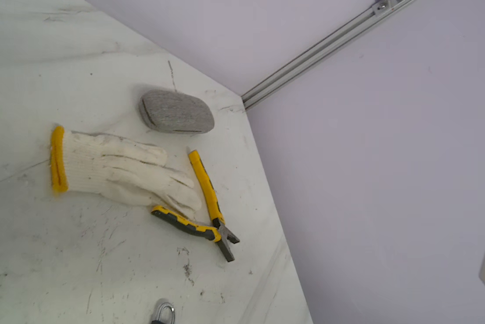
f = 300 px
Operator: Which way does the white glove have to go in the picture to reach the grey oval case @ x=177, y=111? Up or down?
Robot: up
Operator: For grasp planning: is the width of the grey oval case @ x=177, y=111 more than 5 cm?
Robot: yes
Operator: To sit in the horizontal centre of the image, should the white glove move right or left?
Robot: right
